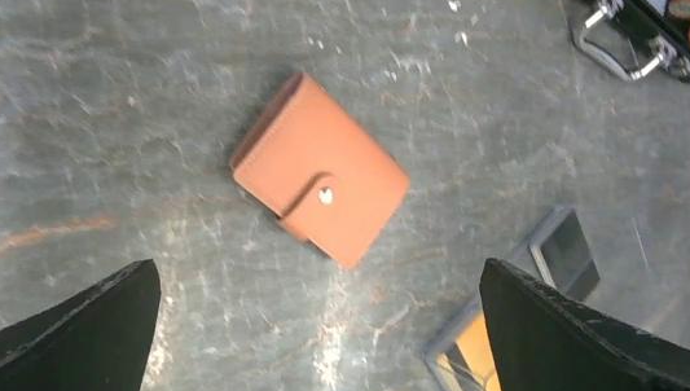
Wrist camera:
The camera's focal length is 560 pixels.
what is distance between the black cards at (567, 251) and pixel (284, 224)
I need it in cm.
~28.1cm
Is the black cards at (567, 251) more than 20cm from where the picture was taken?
Yes
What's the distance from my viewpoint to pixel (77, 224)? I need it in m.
It's roughly 0.280m from the lens.
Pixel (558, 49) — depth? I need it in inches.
Its depth is about 18.8in.
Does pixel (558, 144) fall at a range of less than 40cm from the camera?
No
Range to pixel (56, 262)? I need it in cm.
27.6cm or so.
